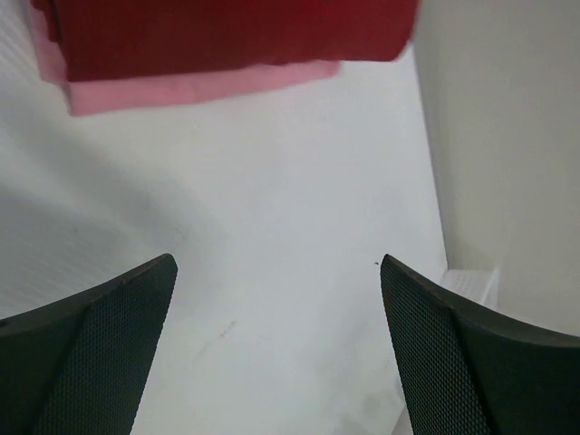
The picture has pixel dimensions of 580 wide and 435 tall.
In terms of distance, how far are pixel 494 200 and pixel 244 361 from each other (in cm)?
53.8

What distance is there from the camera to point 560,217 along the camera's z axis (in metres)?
0.59

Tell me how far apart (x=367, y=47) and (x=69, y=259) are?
0.25 metres

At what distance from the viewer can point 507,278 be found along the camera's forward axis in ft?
2.77

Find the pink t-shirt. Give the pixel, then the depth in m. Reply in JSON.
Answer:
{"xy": [199, 87], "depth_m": 0.237}

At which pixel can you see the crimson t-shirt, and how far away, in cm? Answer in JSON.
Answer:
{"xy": [227, 33], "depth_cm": 20.6}

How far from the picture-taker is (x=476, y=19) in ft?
1.33

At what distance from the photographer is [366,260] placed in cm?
51.2

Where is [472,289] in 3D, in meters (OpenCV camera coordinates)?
(0.420, 0.158, 0.813)

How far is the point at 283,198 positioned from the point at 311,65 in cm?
12.0

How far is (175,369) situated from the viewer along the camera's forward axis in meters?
0.29

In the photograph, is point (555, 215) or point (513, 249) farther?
point (513, 249)

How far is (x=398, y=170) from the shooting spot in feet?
1.71

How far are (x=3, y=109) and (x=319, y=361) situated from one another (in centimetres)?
43.1

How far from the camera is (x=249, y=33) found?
21.4 centimetres

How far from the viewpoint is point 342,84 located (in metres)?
0.36

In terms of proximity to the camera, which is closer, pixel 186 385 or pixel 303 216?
pixel 186 385

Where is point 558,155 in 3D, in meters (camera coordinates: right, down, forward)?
(0.375, -0.091, 0.491)
